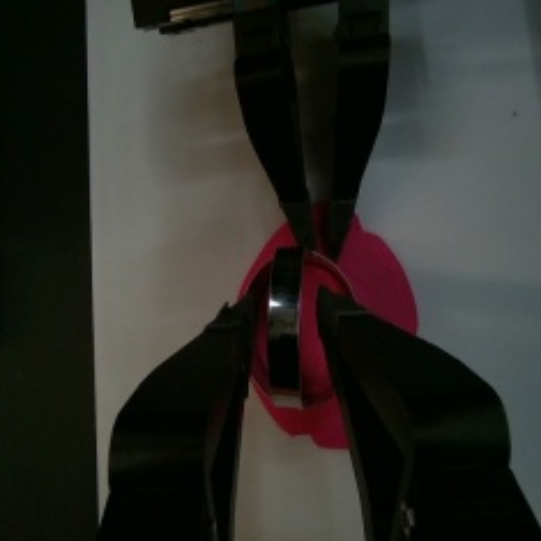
I'd like to know how much farther the spot at pixel (539, 351) is than the spot at pixel (215, 397) from where the camera is. A rough figure will do.

about 4 inches

Depth estimate for the spot at pixel (86, 302), please. A rough figure will do.

about 9 inches

Give me the direct distance from the spot at pixel (86, 302) to the spot at pixel (475, 233). A rough figure will do.

about 9 inches

what is distance of the spot at pixel (408, 51) to the camera
A rough figure will do.

about 8 inches

Distance, the spot at pixel (408, 51) to the spot at pixel (215, 397)? A rough figure will do.

about 7 inches

depth of the spot at pixel (463, 401)
A rough figure will do.

about 3 inches

